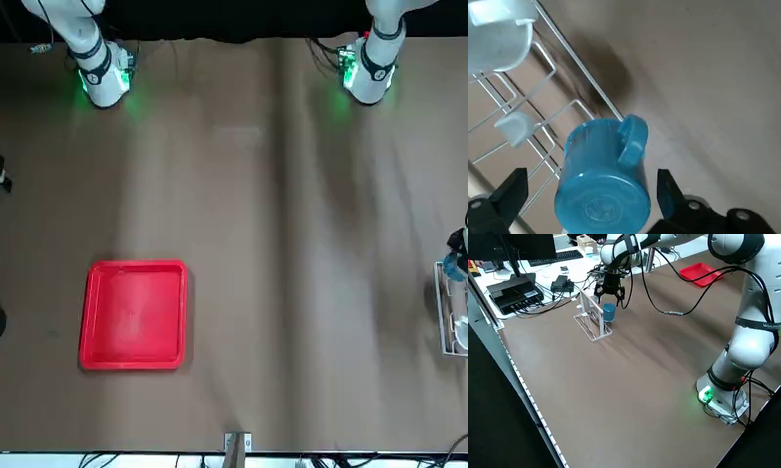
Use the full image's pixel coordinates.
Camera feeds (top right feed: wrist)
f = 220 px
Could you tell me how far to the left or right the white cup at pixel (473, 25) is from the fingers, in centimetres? 6.8 left
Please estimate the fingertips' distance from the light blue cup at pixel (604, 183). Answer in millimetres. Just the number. 19
